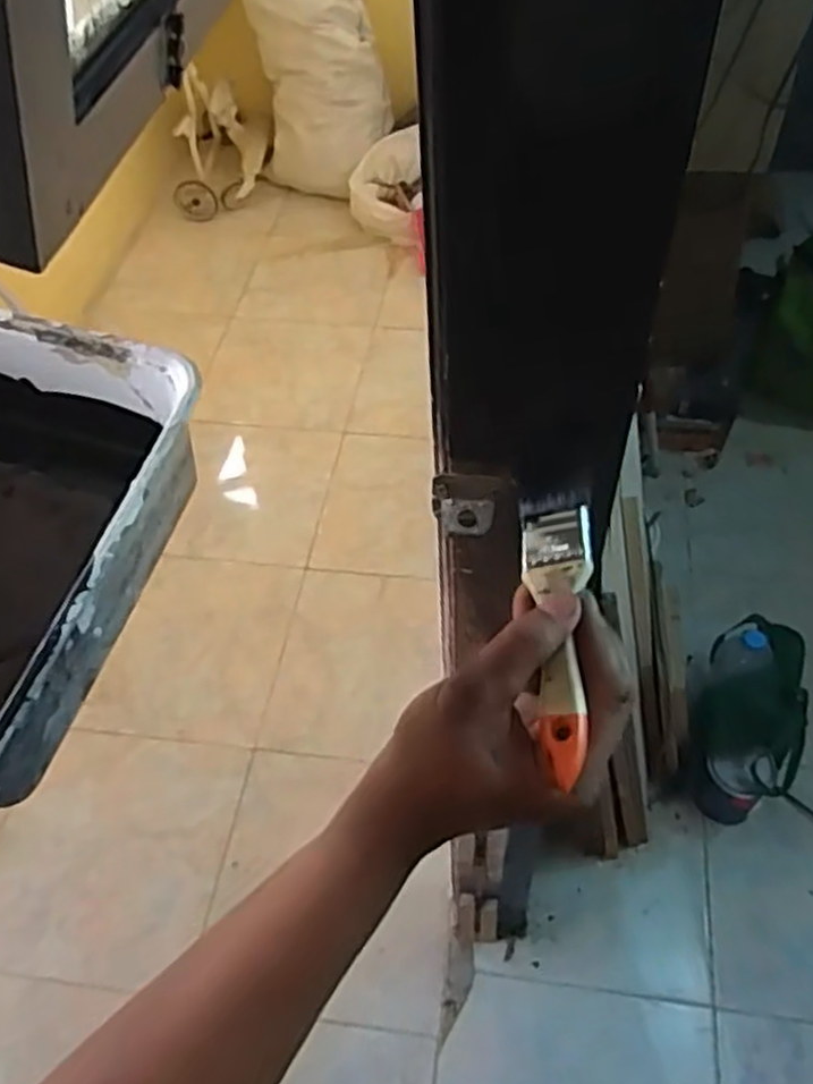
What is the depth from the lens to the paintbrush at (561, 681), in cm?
38.7
